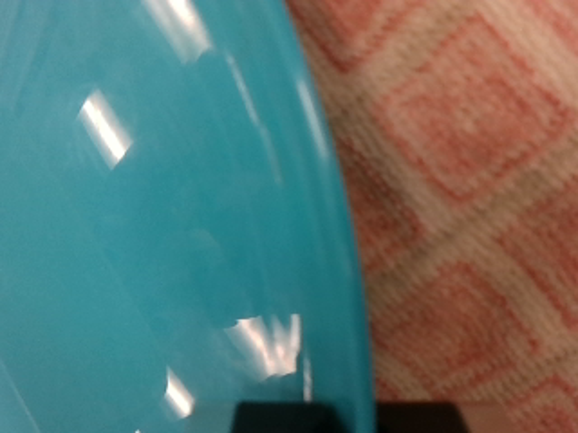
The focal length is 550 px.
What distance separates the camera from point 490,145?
6.7cm

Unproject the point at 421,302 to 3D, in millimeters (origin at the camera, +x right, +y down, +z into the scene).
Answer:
(17, 12, 75)

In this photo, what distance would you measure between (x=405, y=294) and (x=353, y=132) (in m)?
0.023

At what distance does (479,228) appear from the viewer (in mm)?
69

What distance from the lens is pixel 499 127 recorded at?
0.066 metres

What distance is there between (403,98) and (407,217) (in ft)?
0.051

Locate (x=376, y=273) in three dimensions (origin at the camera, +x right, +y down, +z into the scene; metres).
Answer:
(0.011, 0.008, 0.077)

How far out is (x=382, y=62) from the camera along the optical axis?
71 mm

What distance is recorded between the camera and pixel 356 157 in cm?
7.5

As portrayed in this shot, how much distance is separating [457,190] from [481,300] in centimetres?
1.5

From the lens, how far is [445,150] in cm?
7.0

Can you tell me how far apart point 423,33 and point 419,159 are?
15 mm

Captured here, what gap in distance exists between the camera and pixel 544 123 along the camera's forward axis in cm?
6.4

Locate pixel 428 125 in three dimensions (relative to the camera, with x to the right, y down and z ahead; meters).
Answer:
(0.016, -0.011, 0.070)

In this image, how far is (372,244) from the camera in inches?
3.00

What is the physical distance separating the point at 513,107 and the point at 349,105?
2.1 centimetres

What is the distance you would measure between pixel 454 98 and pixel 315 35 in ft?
0.067

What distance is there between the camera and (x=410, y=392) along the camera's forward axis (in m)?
0.078
